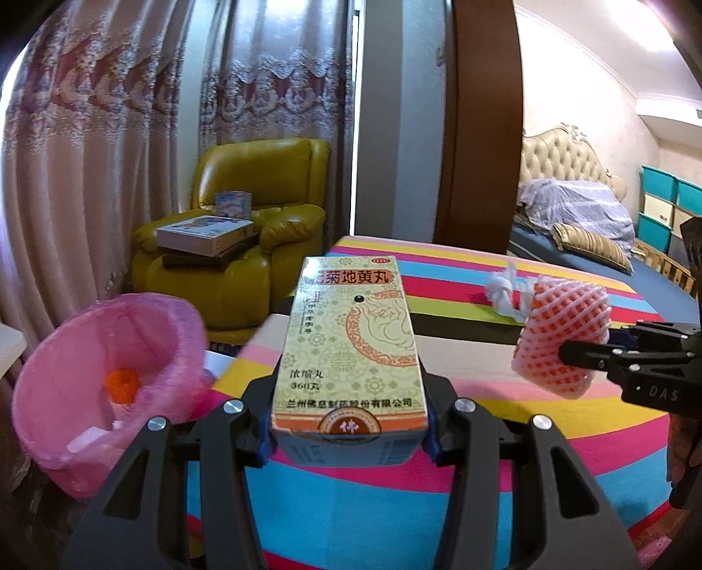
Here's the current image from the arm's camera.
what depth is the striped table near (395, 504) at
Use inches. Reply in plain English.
The striped table near (395, 504) has a depth from the camera of 5.0 in.

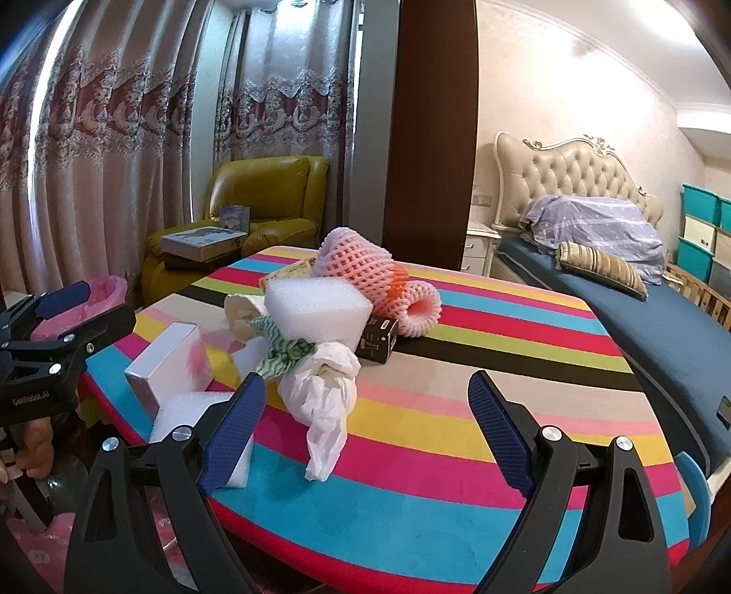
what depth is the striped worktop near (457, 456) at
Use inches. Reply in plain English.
The striped worktop near (457, 456) has a depth from the camera of 8.0 in.

